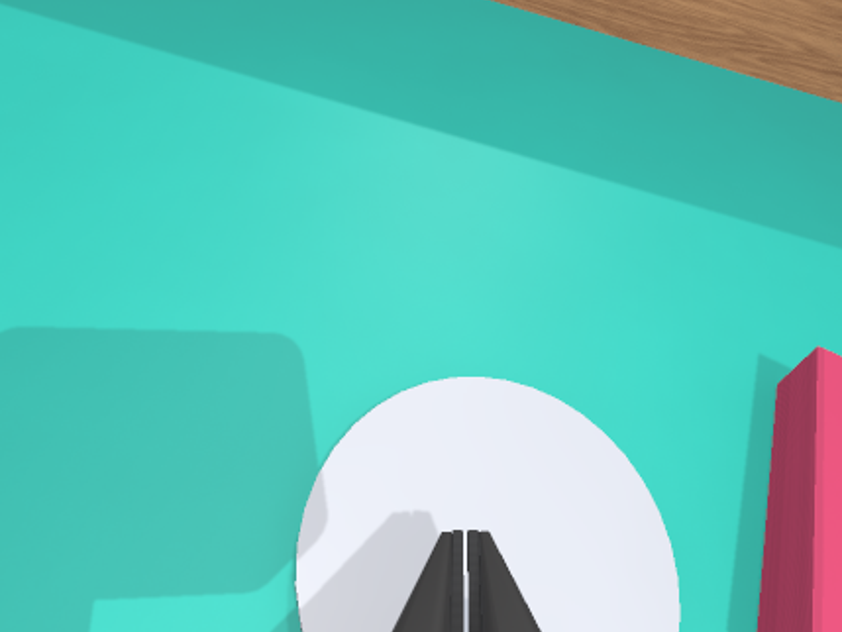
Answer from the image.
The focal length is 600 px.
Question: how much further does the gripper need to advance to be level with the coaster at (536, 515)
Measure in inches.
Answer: 1.1 in

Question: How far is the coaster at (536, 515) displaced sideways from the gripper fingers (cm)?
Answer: 1.8 cm right

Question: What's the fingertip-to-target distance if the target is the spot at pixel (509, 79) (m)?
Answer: 0.241 m

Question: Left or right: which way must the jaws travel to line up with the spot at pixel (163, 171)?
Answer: Left

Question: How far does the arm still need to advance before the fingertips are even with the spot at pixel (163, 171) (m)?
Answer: 0.122 m

